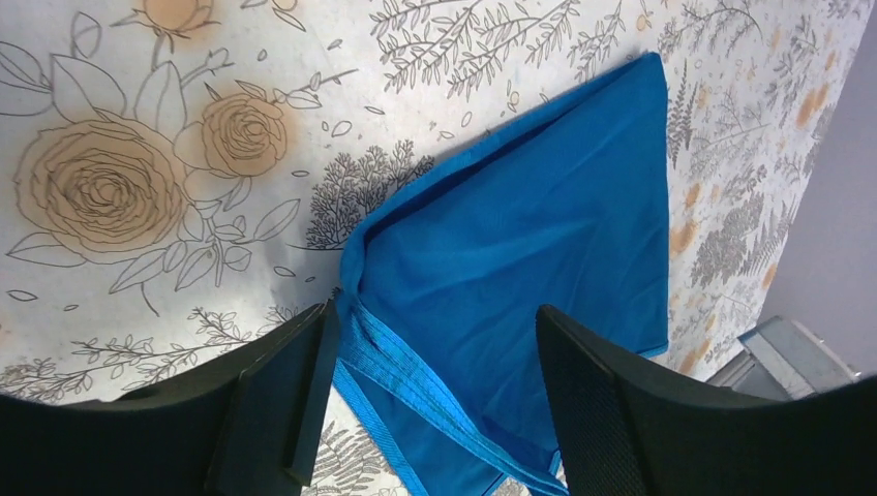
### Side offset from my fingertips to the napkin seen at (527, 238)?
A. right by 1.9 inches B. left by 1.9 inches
A

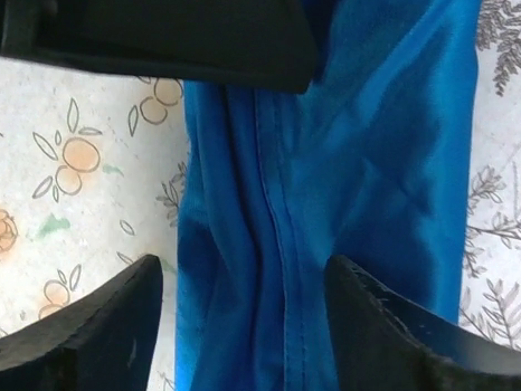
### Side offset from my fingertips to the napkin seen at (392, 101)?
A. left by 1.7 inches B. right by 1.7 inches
B

